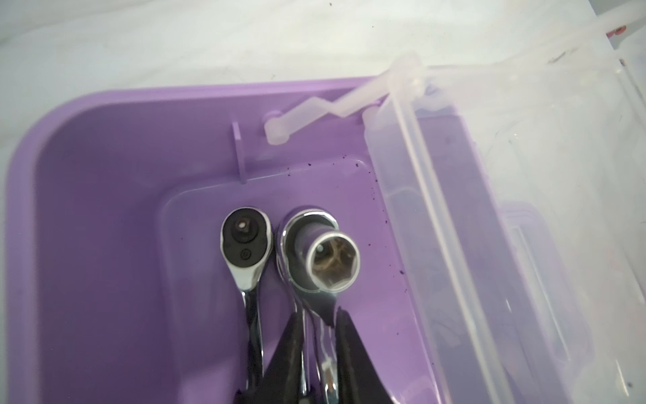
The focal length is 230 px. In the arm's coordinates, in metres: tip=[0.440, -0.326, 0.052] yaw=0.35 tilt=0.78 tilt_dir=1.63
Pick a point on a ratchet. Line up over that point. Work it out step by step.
Ratchet: at (323, 307)
Spot straight below the gripper: (318, 327)
Gap right in the image ≈ 0.001 m
Gap up in the image ≈ 0.007 m
Image right, in the arm's axes = (cos(yaw), sin(yaw)) = (cos(0.35), sin(0.35)) = (0.939, 0.343)
Image up, in the arm's axes = (-sin(yaw), cos(yaw)) = (-0.343, 0.939)
Move = gap right × image right + gap up × image up = 0.001 × (0.939, 0.343) + 0.007 × (-0.343, 0.939) = (-0.001, 0.007) m
New position = tip + move = (0.440, -0.326) + (-0.001, 0.007) = (0.439, -0.319) m
Distance to move = √((-0.001)² + 0.007²) = 0.007 m
Lined up before moving (within 0.02 m)? 0.007 < 0.02, so yes
